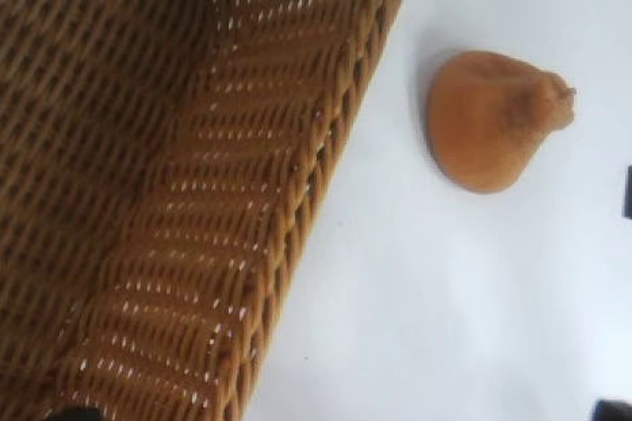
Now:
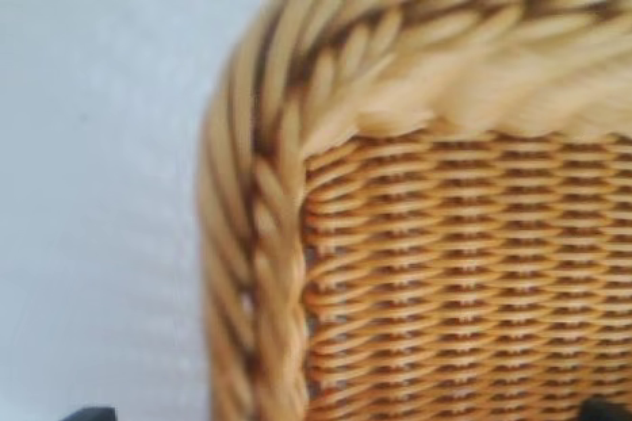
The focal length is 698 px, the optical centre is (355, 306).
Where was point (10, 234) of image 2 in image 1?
out of view
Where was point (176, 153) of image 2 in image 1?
out of view
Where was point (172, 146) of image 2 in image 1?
out of view
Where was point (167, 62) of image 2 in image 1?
out of view
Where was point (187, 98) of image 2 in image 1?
out of view
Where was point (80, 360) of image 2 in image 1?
out of view
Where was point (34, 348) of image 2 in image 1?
out of view
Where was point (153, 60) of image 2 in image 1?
out of view
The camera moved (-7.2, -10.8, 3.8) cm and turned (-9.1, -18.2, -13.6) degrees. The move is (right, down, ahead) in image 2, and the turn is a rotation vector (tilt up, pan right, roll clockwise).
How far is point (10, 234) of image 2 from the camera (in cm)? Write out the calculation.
Match in image 1: out of view, so can't triangulate
Estimated depth ≈ 18.1 cm
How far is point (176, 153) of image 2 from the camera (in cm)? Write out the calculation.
Match in image 1: out of view, so can't triangulate
Estimated depth ≈ 18.8 cm
